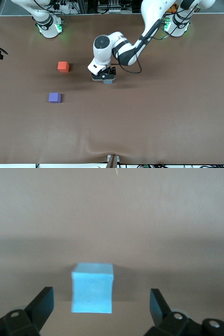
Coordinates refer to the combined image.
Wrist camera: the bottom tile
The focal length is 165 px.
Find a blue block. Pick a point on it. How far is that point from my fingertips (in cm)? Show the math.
Where the fingertips would meet: at (102, 298), depth ≈ 16.4 cm
Blue block: at (92, 287), depth ≈ 23.8 cm
Ahead = object depth - fingertip depth = 23.8 - 16.4 = 7.4 cm
Right of the fingertips ≈ -1.9 cm
Down from the fingertips ≈ 1.3 cm
Straight-line distance = √(ahead² + right² + down²) = √(7.4² + (-1.9)² + 1.3²) = 7.7 cm
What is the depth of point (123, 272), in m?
0.292
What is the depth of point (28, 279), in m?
0.288
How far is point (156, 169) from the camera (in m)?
0.278
